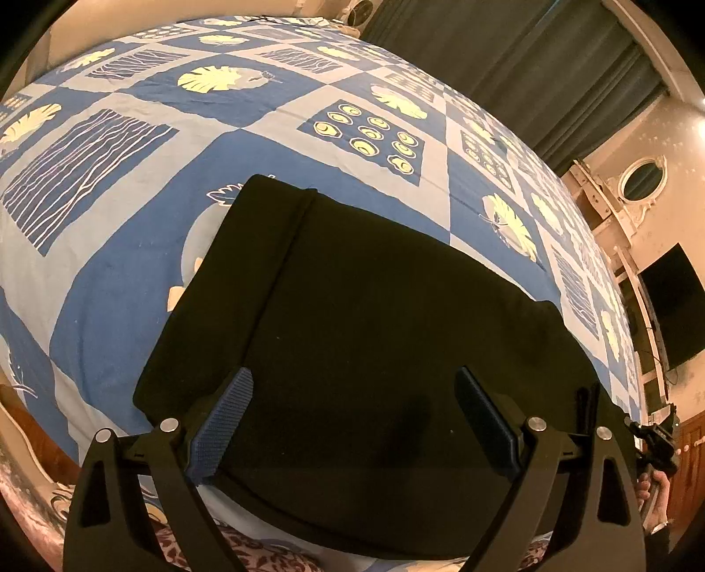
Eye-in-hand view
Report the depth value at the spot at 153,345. The depth is 3.9 in.
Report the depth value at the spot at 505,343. The depth is 7.1 in.
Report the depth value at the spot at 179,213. The depth is 5.4 in.
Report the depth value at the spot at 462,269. The depth is 6.9 in.
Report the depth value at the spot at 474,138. The depth is 20.7 in.
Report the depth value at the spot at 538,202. The depth is 20.5 in.
